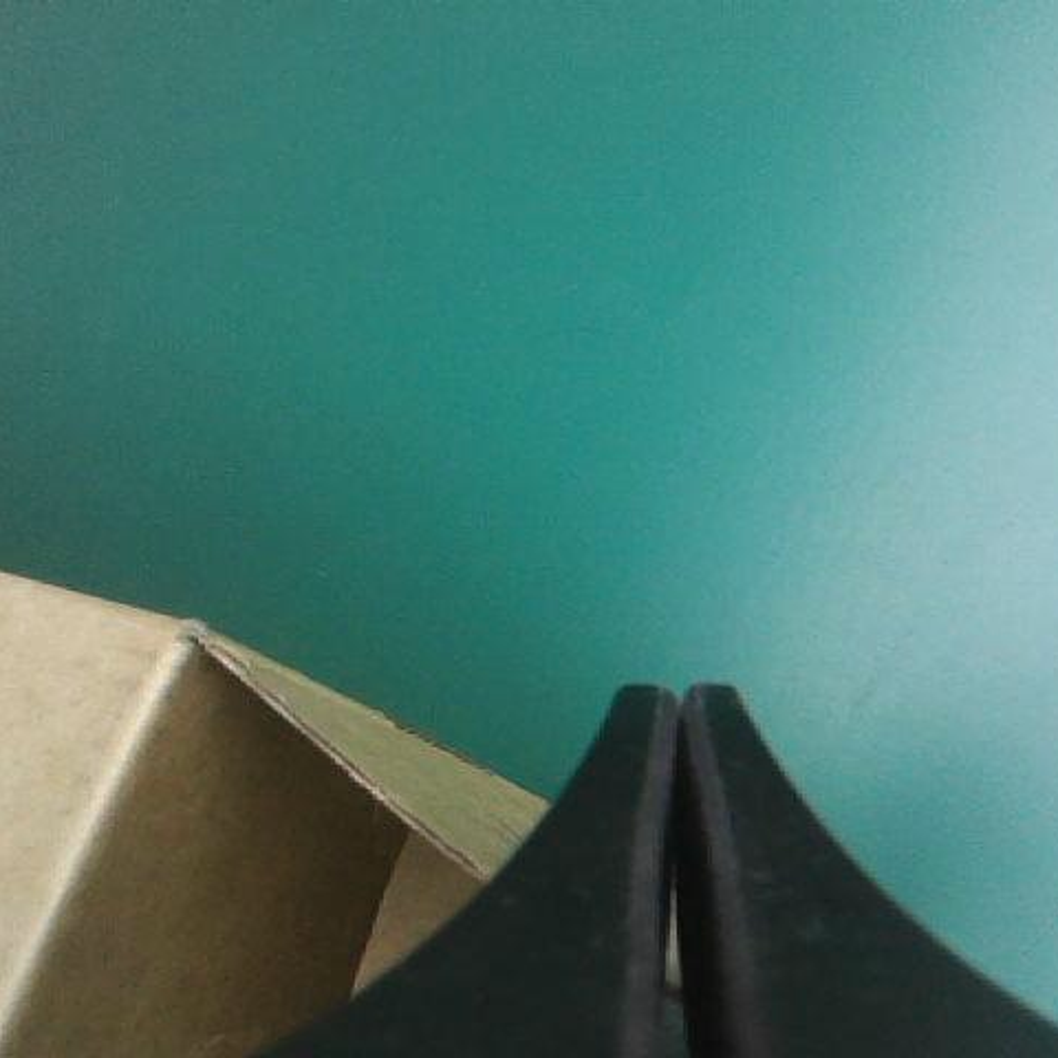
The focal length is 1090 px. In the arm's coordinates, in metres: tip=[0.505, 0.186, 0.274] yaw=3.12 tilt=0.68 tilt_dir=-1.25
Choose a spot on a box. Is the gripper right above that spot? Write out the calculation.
Box: pixel (208, 843)
Going straight down, the gripper lands at: (842, 779)
Gap right in the picture ≈ -0.082 m
Gap up in the picture ≈ -0.013 m
Picture right, in the arm's axes = (cos(yaw), sin(yaw)) = (cos(3.12), sin(3.12)) = (-1.000, 0.022)
Picture up, in the arm's axes = (-sin(yaw), cos(yaw)) = (-0.022, -1.000)
Move = gap right × picture right + gap up × picture up = -0.082 × (-1.000, 0.022) + (-0.013) × (-0.022, -1.000) = (0.082, 0.011) m
Target = tip + move = (0.505, 0.186) + (0.082, 0.011) = (0.587, 0.197) m
Distance to move = √(0.082² + 0.011²) = 0.083 m
Lined up (within 0.02 m)? 0.083 ≥ 0.02, so no
